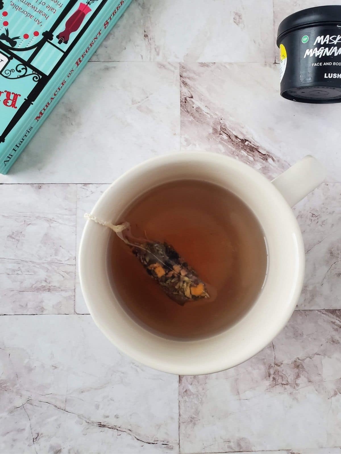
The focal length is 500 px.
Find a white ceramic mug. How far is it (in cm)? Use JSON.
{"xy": [274, 286], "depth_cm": 24.6}
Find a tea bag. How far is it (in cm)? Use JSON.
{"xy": [162, 265], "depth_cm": 26.3}
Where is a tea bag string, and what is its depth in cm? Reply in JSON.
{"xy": [118, 231], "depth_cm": 24.7}
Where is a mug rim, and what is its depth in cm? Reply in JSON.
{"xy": [202, 367], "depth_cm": 22.5}
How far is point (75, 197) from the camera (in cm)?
30.5
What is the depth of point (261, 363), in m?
0.305
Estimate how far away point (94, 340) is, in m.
0.304
